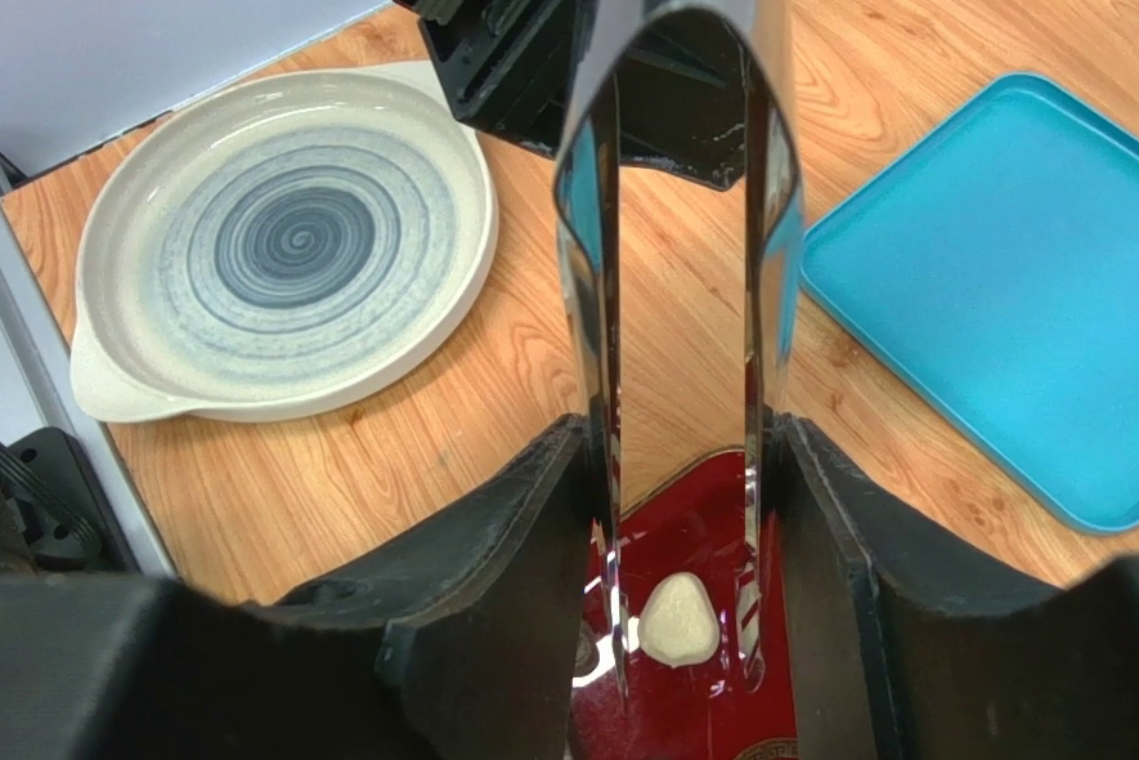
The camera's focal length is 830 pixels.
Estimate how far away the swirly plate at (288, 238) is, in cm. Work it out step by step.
Real size ≈ 18.5 cm
Opposite edges: (78, 263), (495, 228)
Size in pixels = √((495 − 78)² + (263 − 228)²) = 418 px
Distance = focal length × real size / size in pixels = 830 × 18.5 / 418 = 36.7 cm
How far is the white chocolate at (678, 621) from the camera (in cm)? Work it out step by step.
Real size ≈ 3.3 cm
Opposite edges: (678, 572), (678, 666)
Size in pixels = 666 − 572 = 94 px
Distance = focal length × real size / size in pixels = 830 × 3.3 / 94 = 29.1 cm
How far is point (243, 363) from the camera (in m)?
0.36
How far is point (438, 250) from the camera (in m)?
0.38
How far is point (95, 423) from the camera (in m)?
0.35
